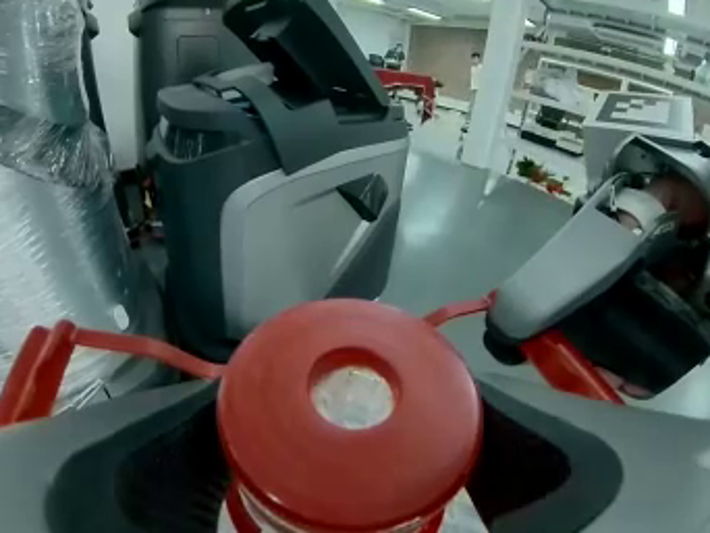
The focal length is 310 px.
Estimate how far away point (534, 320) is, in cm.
11.4
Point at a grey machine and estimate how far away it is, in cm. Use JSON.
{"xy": [279, 158], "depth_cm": 53.4}
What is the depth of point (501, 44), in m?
2.020
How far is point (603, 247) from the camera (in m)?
0.111
